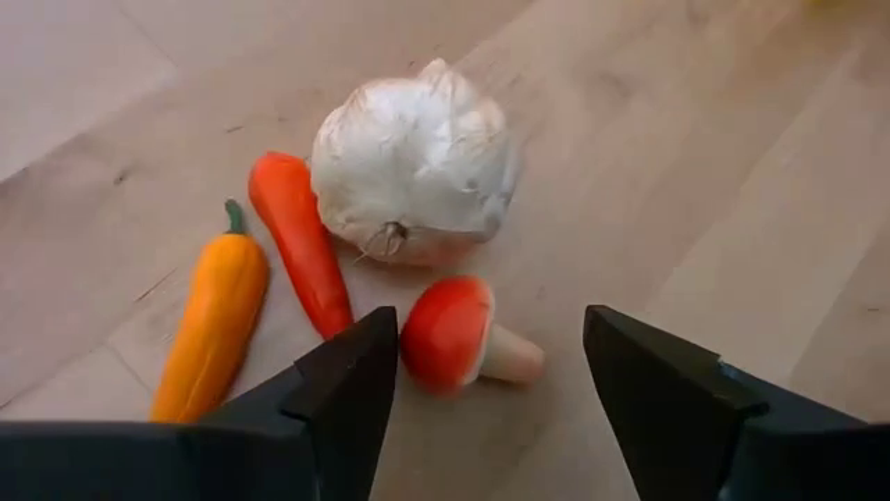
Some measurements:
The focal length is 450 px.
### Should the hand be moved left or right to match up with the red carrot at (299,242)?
left

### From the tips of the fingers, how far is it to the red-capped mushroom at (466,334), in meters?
0.014

